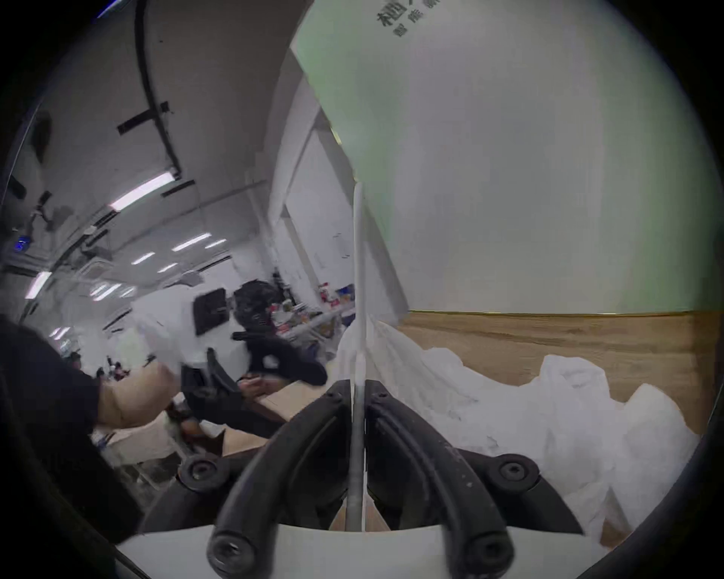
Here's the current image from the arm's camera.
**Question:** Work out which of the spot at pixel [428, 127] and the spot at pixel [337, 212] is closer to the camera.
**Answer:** the spot at pixel [428, 127]

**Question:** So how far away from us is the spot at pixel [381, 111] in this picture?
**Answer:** about 45.5 cm

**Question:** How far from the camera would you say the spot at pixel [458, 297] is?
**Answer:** about 53.8 cm

